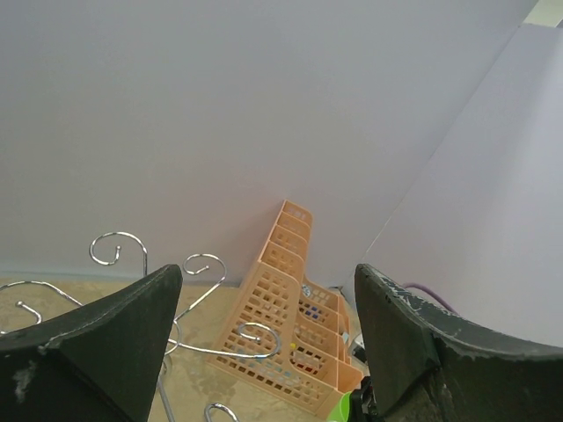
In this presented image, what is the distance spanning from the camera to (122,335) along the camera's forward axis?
9.2 cm

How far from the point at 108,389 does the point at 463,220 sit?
0.968 meters

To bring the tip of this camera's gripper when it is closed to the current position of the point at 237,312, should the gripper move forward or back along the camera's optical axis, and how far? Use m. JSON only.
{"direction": "forward", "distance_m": 0.480}

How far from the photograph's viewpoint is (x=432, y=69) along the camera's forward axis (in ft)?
2.731

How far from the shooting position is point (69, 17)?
0.501m

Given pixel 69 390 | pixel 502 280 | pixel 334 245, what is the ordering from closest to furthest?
1. pixel 69 390
2. pixel 502 280
3. pixel 334 245

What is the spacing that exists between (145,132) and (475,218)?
2.650ft

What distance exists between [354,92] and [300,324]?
1.836ft

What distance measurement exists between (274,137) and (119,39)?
0.343 meters

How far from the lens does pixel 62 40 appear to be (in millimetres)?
514

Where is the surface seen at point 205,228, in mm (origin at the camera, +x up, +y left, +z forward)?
(-34, 193, 822)

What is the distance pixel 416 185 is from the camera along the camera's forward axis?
3.405 ft

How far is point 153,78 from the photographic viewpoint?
59.3 cm

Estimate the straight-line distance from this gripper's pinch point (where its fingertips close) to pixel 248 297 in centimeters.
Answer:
48.3

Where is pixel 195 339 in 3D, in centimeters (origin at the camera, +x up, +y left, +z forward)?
(-26.8, 19.2, 72.6)

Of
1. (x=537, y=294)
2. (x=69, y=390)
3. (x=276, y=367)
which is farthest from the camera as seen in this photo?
(x=537, y=294)

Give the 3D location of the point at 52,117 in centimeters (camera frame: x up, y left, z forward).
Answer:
(16.1, 38.9, 56.3)

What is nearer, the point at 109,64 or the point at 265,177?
the point at 109,64

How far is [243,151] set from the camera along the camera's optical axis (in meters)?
0.748

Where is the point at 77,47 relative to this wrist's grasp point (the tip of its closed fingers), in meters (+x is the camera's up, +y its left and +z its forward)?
(0.284, 0.315, 0.377)

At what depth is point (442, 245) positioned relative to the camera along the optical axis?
941 mm

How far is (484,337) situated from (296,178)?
0.788m

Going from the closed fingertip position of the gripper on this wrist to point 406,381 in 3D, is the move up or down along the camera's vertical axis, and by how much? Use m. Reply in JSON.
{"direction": "down", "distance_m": 0.018}

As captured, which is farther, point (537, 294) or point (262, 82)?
point (537, 294)

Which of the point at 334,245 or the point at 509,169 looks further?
the point at 334,245

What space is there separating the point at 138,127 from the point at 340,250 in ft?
2.300

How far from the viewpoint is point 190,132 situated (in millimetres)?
675
